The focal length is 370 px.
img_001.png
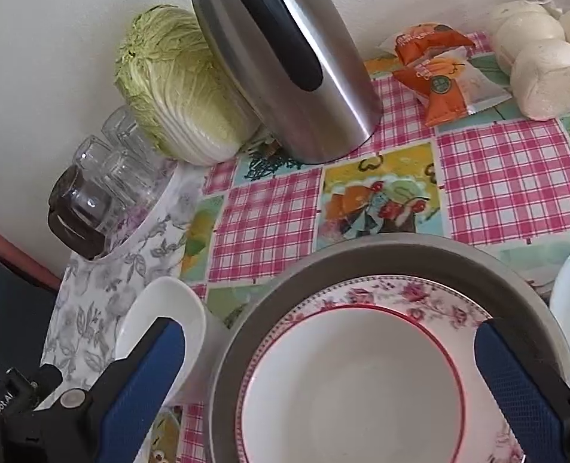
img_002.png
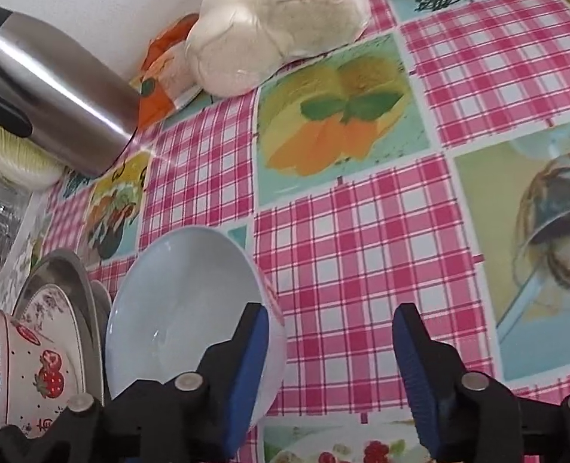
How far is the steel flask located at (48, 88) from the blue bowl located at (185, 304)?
0.288 m
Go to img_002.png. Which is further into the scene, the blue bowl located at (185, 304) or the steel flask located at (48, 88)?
the steel flask
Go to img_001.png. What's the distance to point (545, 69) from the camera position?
0.219 m
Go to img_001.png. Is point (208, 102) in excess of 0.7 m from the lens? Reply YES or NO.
NO
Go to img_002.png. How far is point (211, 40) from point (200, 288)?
0.173 m
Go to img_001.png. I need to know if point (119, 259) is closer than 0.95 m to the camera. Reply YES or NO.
YES
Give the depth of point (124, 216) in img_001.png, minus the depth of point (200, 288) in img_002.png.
0.354 m
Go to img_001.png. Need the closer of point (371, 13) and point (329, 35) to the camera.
point (329, 35)
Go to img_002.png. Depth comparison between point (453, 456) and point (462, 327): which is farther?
point (462, 327)
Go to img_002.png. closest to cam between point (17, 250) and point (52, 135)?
point (52, 135)
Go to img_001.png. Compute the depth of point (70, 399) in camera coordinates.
0.070 m
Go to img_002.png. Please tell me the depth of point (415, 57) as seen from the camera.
0.207 m
